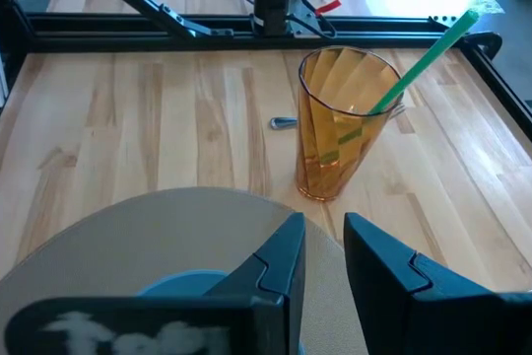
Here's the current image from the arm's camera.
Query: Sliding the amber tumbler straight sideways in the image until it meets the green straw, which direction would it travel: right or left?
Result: Right
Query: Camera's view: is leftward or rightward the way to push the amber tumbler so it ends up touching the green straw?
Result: Rightward
